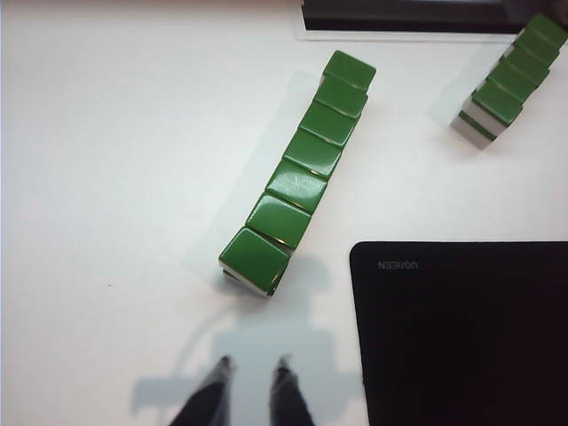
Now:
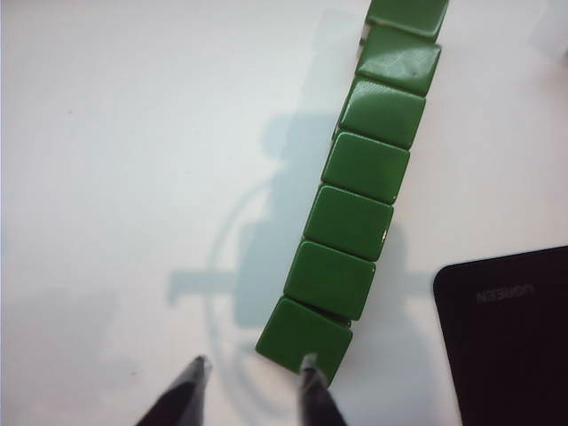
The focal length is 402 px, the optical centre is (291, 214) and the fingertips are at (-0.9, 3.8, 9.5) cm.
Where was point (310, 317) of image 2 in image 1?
[261, 243]
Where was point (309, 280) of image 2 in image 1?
[264, 218]
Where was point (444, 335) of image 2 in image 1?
[353, 290]
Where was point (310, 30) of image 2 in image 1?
[284, 79]
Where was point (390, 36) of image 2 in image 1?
[337, 84]
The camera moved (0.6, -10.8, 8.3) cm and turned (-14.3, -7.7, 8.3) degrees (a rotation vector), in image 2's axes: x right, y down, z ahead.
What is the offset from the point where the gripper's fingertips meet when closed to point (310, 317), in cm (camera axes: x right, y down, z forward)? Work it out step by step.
In image 1: (261, 243)
Lens distortion: small
Corrected for the turn = (261, 243) rotated by (14.3, 7.7, -8.3) degrees = (312, 142)
Shift in y = 142 − 317 = -175 px
Pixels from centre = 142 − 214 = -72 px
Depth = (focal length × move down − pixels from centre × move ahead) ÷ shift = (402 × (-10.8) − (-72) × 8.3) ÷ (-175) = (-4341.6 − (-597.6)) ÷ (-175) = -3744 ÷ (-175) = 21.4 cm
Right of the camera = (x − centre x) × depth ÷ focal length = (310 − 291) × 21.4 ÷ 402 = 1.0 cm
Down from the camera = (y − centre y) × depth ÷ focal length = (317 − 214) × 21.4 ÷ 402 = 5.5 cm
Offset = (right, down, depth) − fingertips = (1.0, 5.5, 21.4) − (-0.9, 3.8, 9.5) = (1.9, 1.7, 11.9) cm
If I closed now, would that point be between the fingertips? no
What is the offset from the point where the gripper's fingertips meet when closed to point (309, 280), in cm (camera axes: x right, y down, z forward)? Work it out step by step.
In image 1: (264, 218)
Lens distortion: small
Corrected for the turn = (264, 218) rotated by (14.3, 7.7, -8.3) degrees = (312, 116)
Shift in y = 116 − 280 = -164 px
Pixels from centre = 116 − 214 = -98 px
Depth = (focal length × move down − pixels from centre × move ahead) ÷ shift = (402 × (-10.8) − (-98) × 8.3) ÷ (-164) = (-4341.6 − (-813.4)) ÷ (-164) = -3528.2 ÷ (-164) = 21.5 cm
Right of the camera = (x − centre x) × depth ÷ focal length = (309 − 291) × 21.5 ÷ 402 = 1.0 cm
Down from the camera = (y − centre y) × depth ÷ focal length = (280 − 214) × 21.5 ÷ 402 = 3.5 cm
Offset = (right, down, depth) − fingertips = (1.0, 3.5, 21.5) − (-0.9, 3.8, 9.5) = (1.9, -0.3, 12.0) cm
If I closed now, would that point be between the fingertips? no
